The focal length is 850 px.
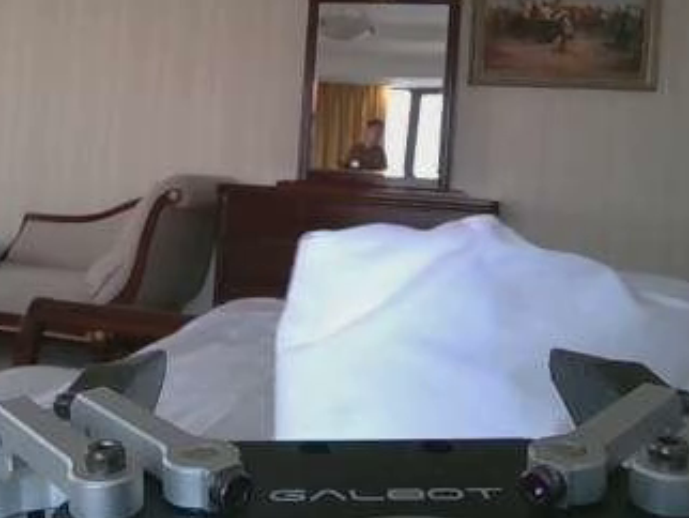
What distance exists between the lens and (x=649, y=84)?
353.5cm

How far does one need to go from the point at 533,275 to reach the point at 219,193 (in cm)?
307.2

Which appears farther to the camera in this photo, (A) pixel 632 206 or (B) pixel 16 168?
(B) pixel 16 168

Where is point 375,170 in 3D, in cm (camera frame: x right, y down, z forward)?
(13.7, -40.3, 377.3)

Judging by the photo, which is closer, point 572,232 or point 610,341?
point 610,341

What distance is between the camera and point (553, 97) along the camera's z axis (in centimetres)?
362.8

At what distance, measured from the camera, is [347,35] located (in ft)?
12.244

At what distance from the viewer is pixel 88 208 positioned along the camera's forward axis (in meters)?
4.088

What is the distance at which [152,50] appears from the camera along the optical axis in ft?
13.001

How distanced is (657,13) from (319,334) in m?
3.433

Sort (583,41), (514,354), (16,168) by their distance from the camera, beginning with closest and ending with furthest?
1. (514,354)
2. (583,41)
3. (16,168)

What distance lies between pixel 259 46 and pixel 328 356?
11.569 ft

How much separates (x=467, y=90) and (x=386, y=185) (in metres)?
0.549

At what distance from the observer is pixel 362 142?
148.45 inches

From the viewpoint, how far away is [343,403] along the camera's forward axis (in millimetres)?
509

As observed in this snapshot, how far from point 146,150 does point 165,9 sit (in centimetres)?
68.7

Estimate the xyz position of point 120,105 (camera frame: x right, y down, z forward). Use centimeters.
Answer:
(-108.8, -74.6, 401.7)

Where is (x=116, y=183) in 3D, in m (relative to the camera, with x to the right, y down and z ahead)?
(-1.109, -0.372, 4.053)

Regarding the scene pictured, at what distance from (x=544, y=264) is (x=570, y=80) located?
10.819ft

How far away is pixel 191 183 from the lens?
3332 millimetres

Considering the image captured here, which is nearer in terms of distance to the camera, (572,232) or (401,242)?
(401,242)

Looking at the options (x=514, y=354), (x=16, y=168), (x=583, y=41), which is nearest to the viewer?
(x=514, y=354)

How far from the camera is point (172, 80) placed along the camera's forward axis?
395.7 cm
